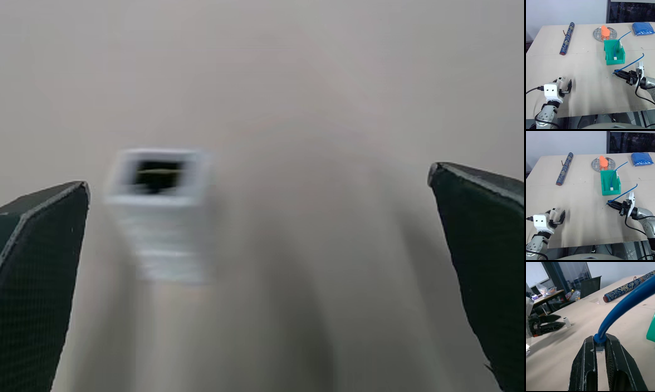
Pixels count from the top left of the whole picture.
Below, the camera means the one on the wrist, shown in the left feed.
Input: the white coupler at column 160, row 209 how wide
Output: 20 millimetres.
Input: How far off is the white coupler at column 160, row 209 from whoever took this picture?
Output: 103 millimetres.
